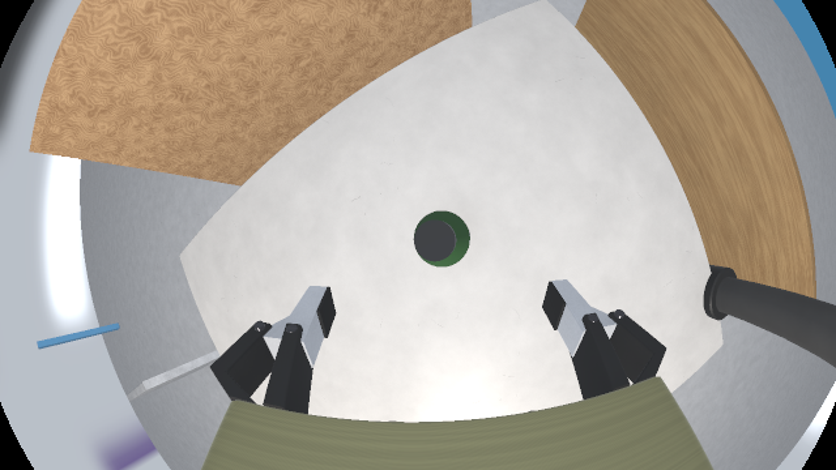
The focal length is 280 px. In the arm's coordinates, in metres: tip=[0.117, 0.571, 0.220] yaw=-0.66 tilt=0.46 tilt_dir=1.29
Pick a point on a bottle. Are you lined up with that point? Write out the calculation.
Bottle: pixel (442, 238)
Going straight down, the gripper lands at: (460, 256)
Offset right in the image: about -0.007 m
Offset up in the image: about 0.027 m
Image right, in the arm's axes = (cos(yaw), sin(yaw)) = (cos(-0.66), sin(-0.66)) = (0.790, -0.613)
Image up, in the arm's axes = (-sin(yaw), cos(yaw)) = (0.613, 0.790)
Move = offset right * image right + offset up * image up = -0.007 * (0.790, -0.613) + 0.027 * (0.613, 0.790) = (0.011, 0.026) m
Goal = tip + move = (0.117, 0.571) + (0.011, 0.026) = (0.128, 0.597) m
Length of the move = sqrt(0.011^2 + 0.026^2) = 0.028 m
Lined up (within 0.02 m)? 0.028 >= 0.02, so no
